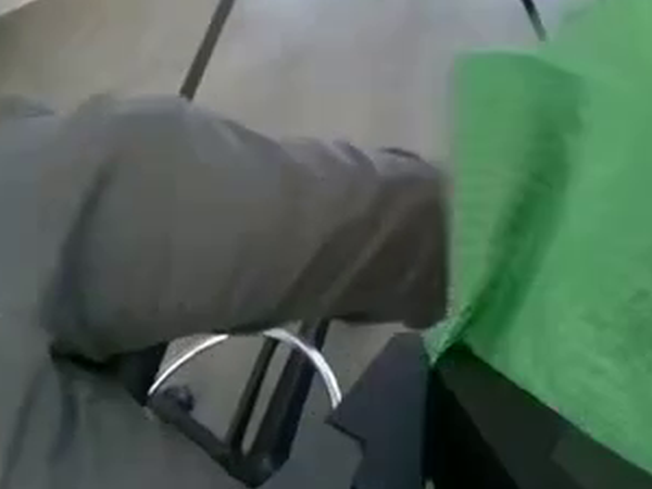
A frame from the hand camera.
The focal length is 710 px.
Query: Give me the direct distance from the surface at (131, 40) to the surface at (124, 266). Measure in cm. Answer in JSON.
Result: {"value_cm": 207.8}
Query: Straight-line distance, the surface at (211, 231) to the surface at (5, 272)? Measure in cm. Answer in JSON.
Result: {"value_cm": 14.6}
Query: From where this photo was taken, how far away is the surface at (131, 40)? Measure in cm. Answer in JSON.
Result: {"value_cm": 241.9}
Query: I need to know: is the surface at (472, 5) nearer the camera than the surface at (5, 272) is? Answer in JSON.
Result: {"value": false}
